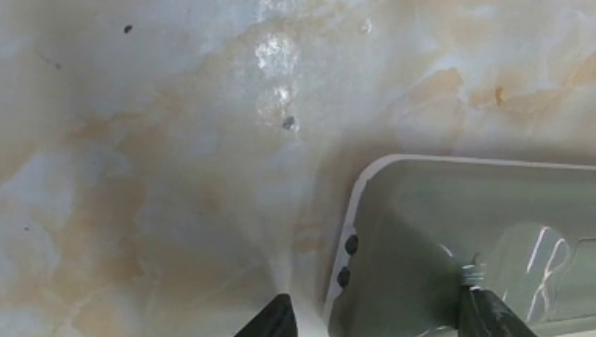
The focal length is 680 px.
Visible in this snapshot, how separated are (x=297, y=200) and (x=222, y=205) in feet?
0.054

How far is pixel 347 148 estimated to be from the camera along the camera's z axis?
145 mm

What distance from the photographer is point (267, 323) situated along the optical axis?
0.127 m

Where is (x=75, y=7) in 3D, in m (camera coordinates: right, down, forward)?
(-0.034, -0.025, 0.114)

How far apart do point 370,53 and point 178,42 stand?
1.54 inches

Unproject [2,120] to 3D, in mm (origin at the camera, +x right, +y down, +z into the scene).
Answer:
(-47, -7, 115)

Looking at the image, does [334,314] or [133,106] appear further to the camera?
[334,314]

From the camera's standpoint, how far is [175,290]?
141 millimetres

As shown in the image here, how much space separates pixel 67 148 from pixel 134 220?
0.73 inches

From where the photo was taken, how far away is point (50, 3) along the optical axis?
0.112 m

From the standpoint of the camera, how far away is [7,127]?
0.380ft

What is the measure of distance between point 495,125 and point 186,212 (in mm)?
77

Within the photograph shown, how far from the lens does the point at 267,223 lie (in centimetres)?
14.4

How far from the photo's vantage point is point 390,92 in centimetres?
14.5

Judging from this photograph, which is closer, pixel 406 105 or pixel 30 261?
pixel 30 261

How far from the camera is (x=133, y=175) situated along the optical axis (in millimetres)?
128

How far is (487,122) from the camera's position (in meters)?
0.159

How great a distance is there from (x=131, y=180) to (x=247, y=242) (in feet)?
0.093

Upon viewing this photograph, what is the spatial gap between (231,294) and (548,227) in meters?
0.075

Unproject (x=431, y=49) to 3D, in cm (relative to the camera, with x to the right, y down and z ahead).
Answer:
(2.9, -2.6, 14.5)
